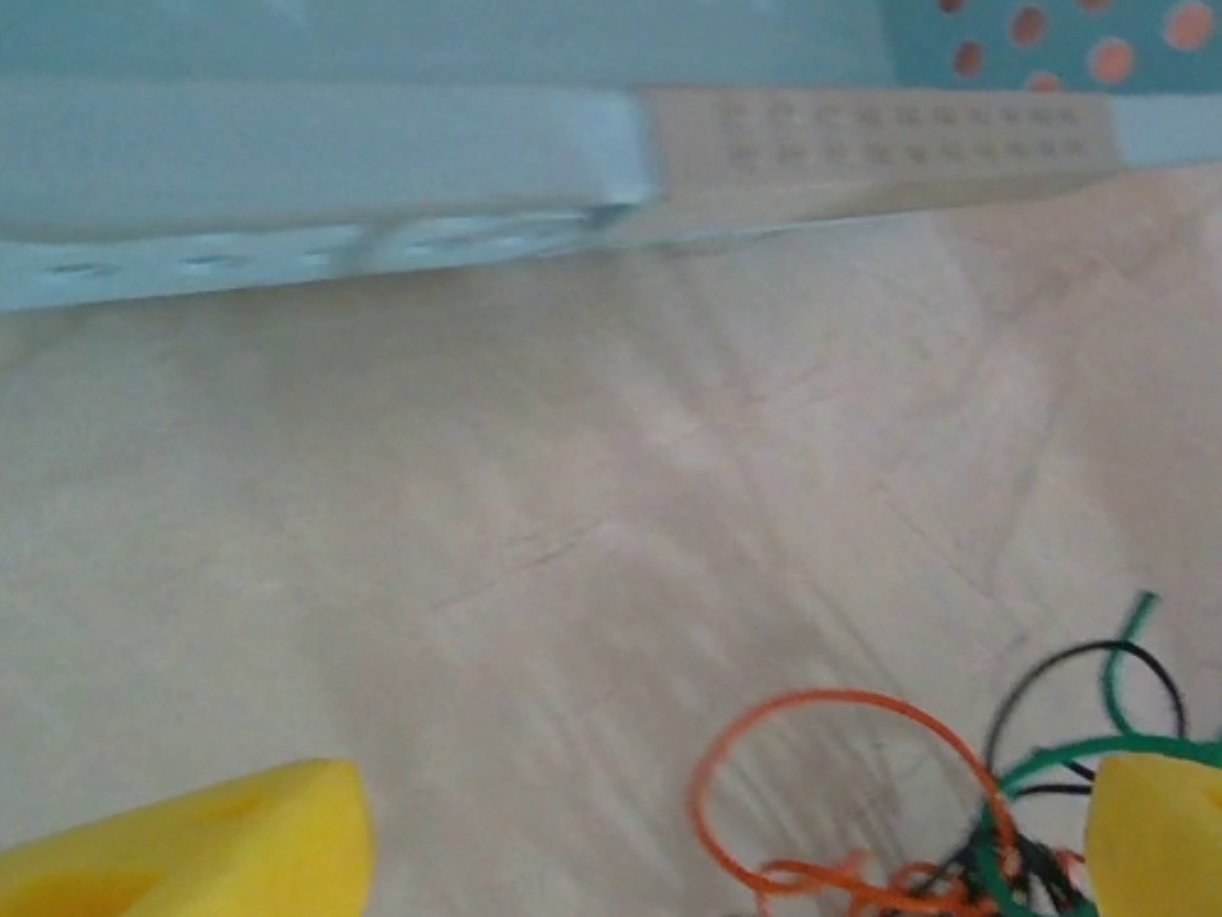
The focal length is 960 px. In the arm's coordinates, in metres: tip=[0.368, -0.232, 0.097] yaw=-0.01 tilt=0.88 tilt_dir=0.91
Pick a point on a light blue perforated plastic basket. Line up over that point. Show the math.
Light blue perforated plastic basket: at (861, 69)
Spot straight below the gripper: (448, 747)
Error right in the picture ≈ 0.089 m
Error up in the picture ≈ 0.147 m
Picture right, in the arm's axes = (cos(yaw), sin(yaw)) = (cos(-0.01), sin(-0.01)) = (1.000, -0.010)
Picture up, in the arm's axes = (-sin(yaw), cos(yaw)) = (0.010, 1.000)
Move = error right × picture right + error up × picture up = 0.089 × (1.000, -0.010) + 0.147 × (0.010, 1.000) = (0.090, 0.146) m
Target = tip + move = (0.368, -0.232) + (0.090, 0.146) = (0.458, -0.086) m
Distance to move = √(0.090² + 0.146²) = 0.172 m
Lined up before the move (within 0.02 m)? 0.172 ≥ 0.02, so no
